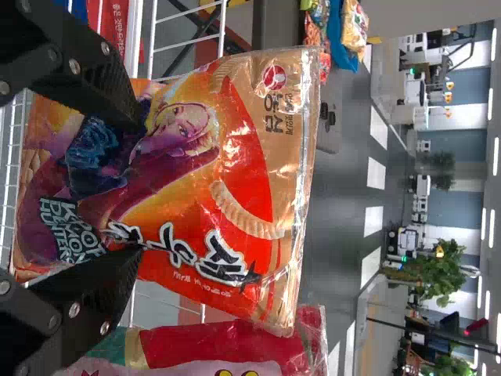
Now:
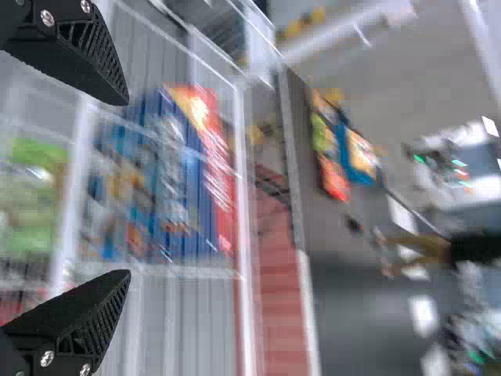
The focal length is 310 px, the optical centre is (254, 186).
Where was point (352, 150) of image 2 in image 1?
[346, 19]
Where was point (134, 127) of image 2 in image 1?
out of view
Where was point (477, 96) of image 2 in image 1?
out of view
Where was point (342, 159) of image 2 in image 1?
[331, 31]
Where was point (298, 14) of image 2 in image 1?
out of view
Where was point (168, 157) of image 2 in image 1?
out of view
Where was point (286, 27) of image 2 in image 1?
out of view
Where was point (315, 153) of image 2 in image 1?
[301, 14]
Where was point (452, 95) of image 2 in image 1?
out of view
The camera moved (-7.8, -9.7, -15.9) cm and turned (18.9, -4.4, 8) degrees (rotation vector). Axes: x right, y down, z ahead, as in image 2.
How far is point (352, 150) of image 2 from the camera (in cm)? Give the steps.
Same point in image 1: (346, 19)
Lens distortion: small
With the camera's turn undone = (346, 19) rotated by (-18.9, 4.4, -8) degrees = (345, 121)
Shift in y = 121 - 150 = -29 px
Pixels from centre = 121 - 186 = -65 px
Depth = (focal length * move down - pixels from centre * move ahead) / shift = (310 * (-9.7) - (-65) * (-15.9)) / (-29) = (-3007 - 1033.5) / (-29) = -4040.5 / (-29) = 139.3 cm
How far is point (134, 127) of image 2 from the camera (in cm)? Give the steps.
Same point in image 1: out of view, so can't triangulate
Depth ~ 47.0 cm
